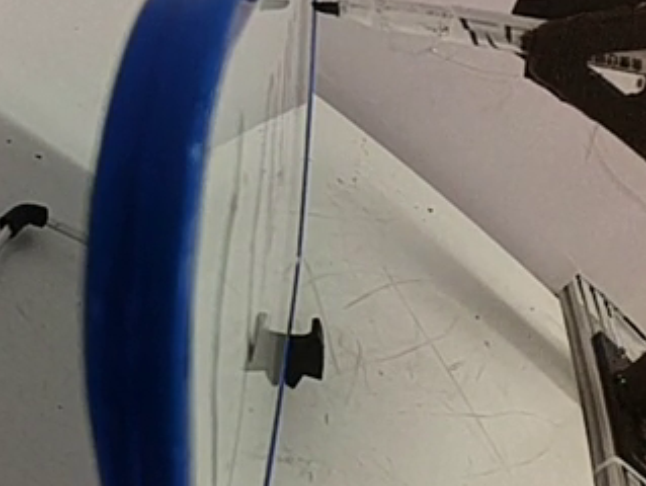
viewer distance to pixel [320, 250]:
47.8 cm
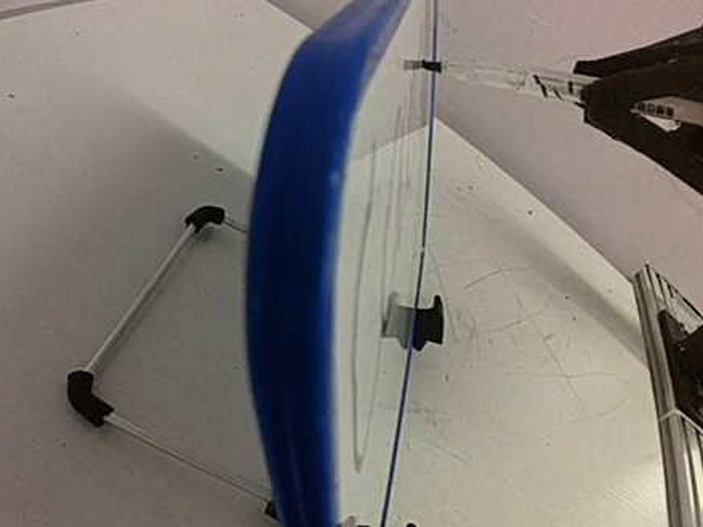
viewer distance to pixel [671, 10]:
55.5 cm
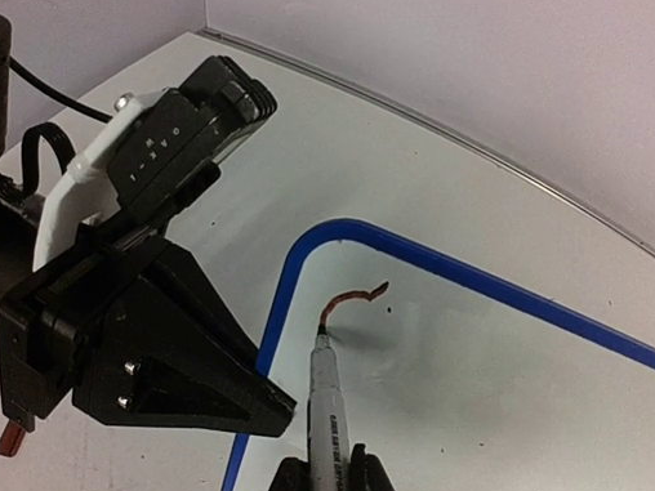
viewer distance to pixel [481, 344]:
13.4 cm
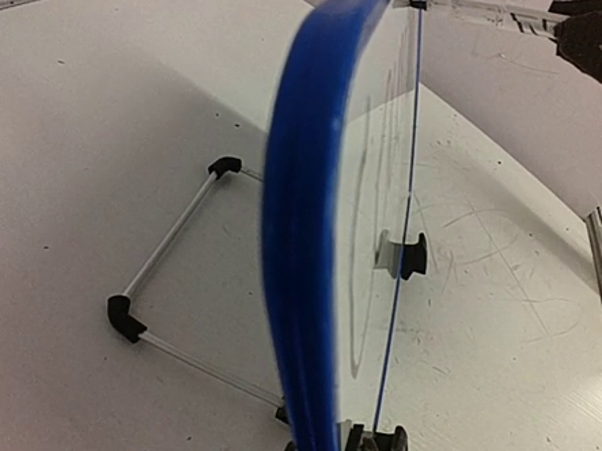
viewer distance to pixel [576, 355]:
39.7 cm
